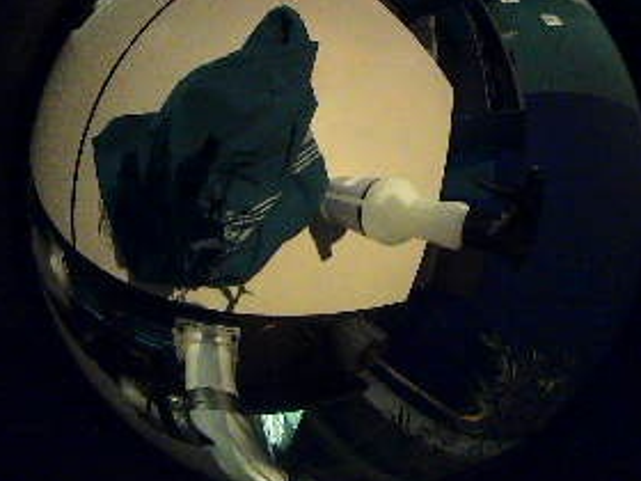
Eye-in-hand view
[request] When you look at this picture and think about how far things are from the camera, which would you say is nearer, point 461,104 or point 305,218?
A) point 461,104 B) point 305,218
[reply] B) point 305,218
[request] how far away is point 461,104 from the table seen at 376,88
A) 18.8 inches B) 85.1 inches C) 40.0 inches
[reply] C) 40.0 inches
[request] Do you think the table seen at 376,88 or point 415,324 is closer to the camera?
A) the table seen at 376,88 B) point 415,324
[reply] A) the table seen at 376,88
